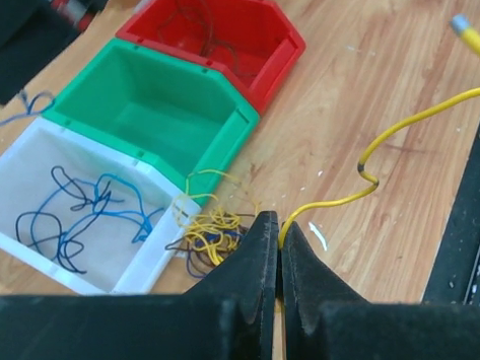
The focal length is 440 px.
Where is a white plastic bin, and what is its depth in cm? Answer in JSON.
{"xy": [51, 152], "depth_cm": 44.2}
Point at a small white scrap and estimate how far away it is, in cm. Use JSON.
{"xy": [326, 240], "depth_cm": 43.1}
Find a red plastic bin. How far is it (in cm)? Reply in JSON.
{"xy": [218, 27], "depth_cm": 55.5}
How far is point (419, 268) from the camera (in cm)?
41.1
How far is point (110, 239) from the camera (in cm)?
43.9
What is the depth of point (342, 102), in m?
0.517
